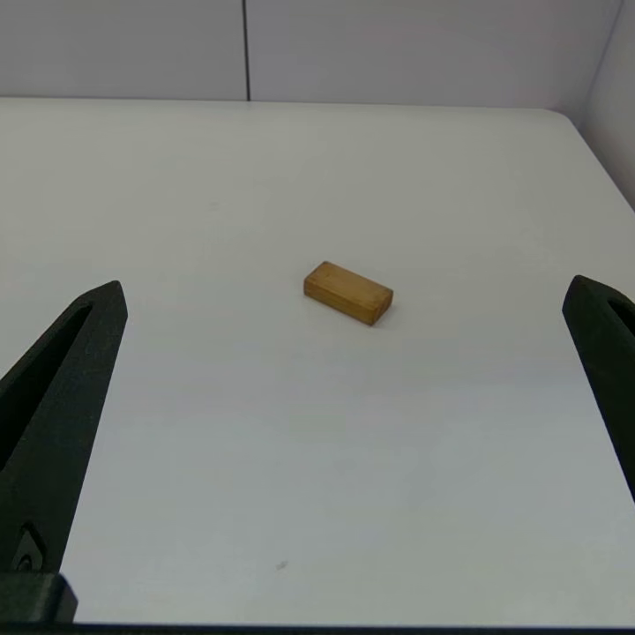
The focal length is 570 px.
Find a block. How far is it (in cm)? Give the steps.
Pixel: (342, 289)
Endpoints: (308, 275), (386, 310)
Size in the image = √((386 − 308)² + (310 − 275)²) = 85 px
Actual size ≈ 6.2 cm
Distance = focal length × actual size / size in the image = 570 × 6.2 / 85 = 41.6 cm
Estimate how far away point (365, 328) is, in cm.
39.8
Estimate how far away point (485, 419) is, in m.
0.342
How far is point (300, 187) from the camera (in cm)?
53.3
